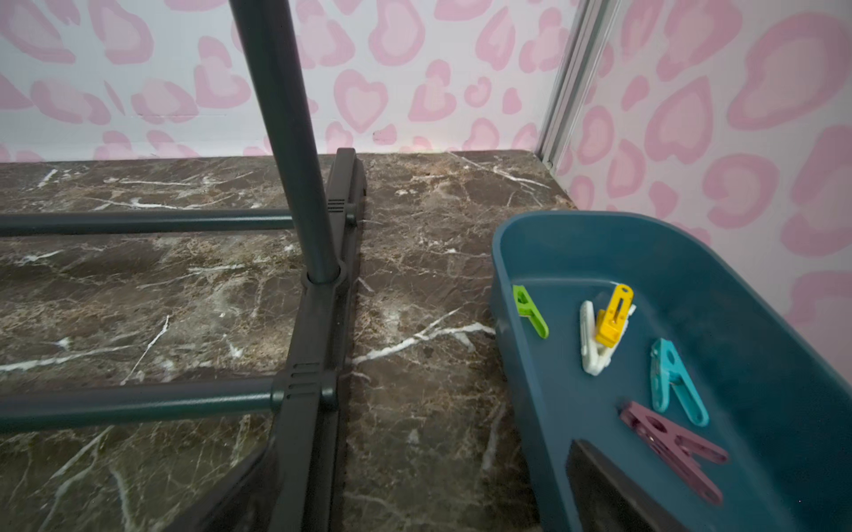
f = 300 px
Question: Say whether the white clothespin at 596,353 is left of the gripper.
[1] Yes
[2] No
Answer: 2

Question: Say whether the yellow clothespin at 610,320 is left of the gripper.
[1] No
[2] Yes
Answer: 1

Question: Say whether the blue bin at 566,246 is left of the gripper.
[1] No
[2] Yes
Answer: 1

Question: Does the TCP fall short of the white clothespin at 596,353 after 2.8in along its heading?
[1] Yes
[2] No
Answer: 1

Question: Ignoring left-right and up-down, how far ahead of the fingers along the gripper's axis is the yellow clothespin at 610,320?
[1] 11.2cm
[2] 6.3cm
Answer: 1

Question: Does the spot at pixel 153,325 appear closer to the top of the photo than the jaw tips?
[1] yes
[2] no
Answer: 1

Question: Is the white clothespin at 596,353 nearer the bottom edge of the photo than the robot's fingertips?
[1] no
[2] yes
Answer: 1

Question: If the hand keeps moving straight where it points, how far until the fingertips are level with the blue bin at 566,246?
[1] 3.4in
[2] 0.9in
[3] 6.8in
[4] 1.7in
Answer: 3

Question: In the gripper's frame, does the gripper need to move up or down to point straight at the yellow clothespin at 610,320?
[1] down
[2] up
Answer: 1

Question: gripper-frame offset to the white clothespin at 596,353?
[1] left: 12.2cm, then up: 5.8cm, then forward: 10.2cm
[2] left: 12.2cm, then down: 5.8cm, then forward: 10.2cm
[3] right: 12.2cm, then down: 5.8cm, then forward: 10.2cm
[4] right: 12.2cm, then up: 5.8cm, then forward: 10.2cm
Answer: 3

